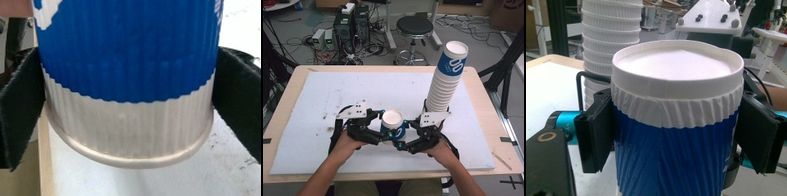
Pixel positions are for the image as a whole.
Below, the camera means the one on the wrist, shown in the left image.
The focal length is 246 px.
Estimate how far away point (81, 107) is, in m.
0.09
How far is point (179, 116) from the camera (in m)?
0.08
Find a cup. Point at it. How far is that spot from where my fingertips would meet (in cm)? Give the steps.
Where the fingertips would meet: pixel (127, 90), depth: about 11.2 cm
Cup: pixel (125, 43), depth: about 7.0 cm
Forward = object depth - fingertip depth = 7.0 - 11.2 = -4.2 cm
Right of the fingertips: about -0.4 cm
Down from the fingertips: about -1.6 cm
Total distance = sqrt(forward^2 + right^2 + down^2) = sqrt((-4.2)^2 + (-0.4)^2 + (-1.6)^2) = 4.5 cm
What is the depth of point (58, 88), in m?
0.09
